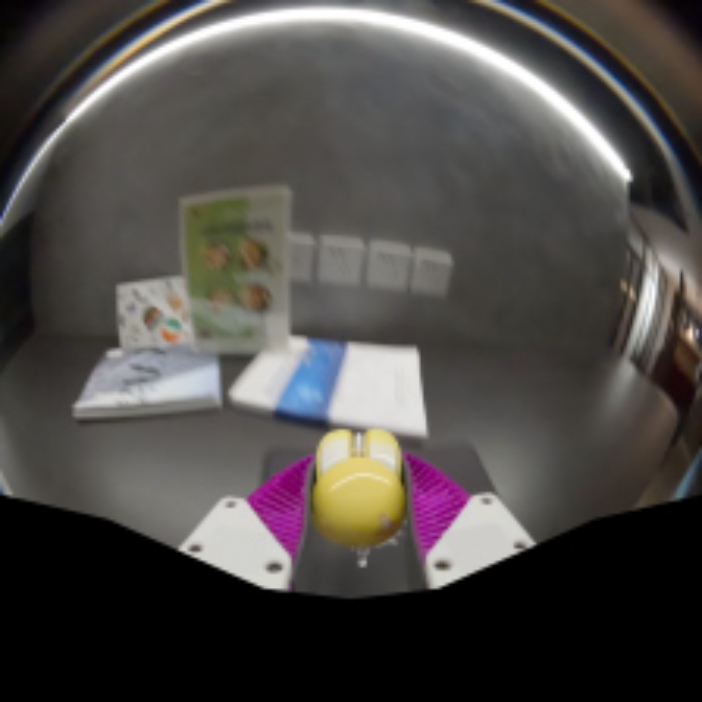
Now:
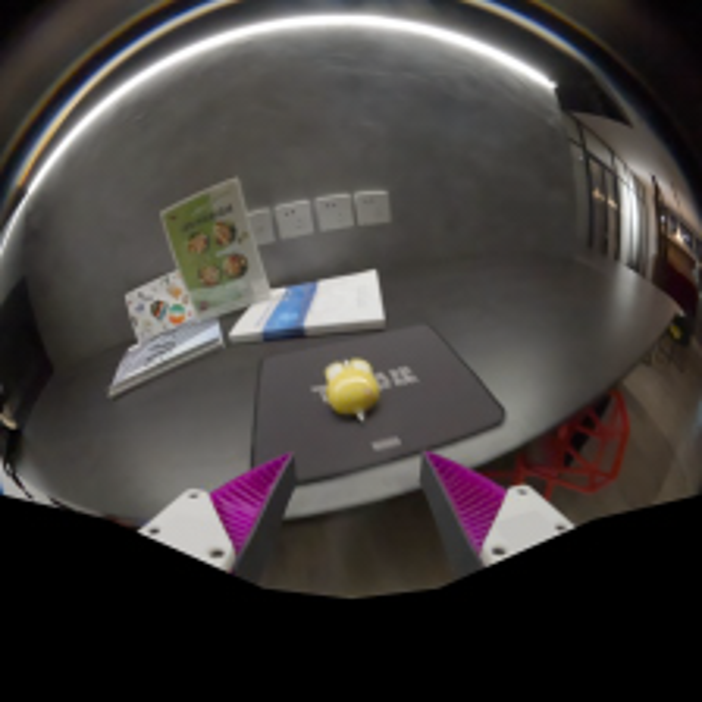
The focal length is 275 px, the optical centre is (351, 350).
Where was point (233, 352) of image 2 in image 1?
[231, 421]
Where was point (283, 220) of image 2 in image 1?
[327, 259]
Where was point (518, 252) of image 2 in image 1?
[553, 351]
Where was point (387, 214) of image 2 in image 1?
[444, 285]
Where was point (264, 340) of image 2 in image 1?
[274, 417]
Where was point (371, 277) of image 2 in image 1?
[412, 361]
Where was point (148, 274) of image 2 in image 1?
[150, 269]
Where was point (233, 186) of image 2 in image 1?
[280, 198]
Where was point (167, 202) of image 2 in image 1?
[195, 189]
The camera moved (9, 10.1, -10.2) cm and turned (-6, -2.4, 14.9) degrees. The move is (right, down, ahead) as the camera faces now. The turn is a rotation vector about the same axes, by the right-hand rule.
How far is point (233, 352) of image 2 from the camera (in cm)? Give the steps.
Match in image 1: (231, 421)
Lens distortion: too large to triangulate
Depth ≈ 48.5 cm
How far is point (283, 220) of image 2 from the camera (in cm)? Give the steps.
Match in image 1: (327, 259)
Lens distortion: too large to triangulate
Depth ≈ 62.3 cm
